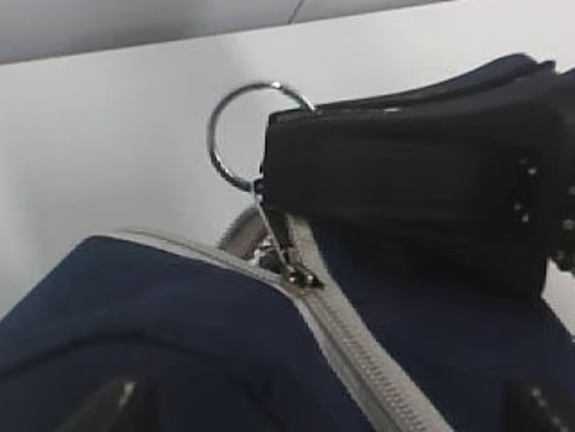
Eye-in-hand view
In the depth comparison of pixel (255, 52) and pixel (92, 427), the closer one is pixel (92, 427).
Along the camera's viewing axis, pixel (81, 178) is 39 cm out.
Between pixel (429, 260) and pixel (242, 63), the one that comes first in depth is pixel (429, 260).
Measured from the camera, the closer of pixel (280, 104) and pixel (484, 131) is pixel (484, 131).
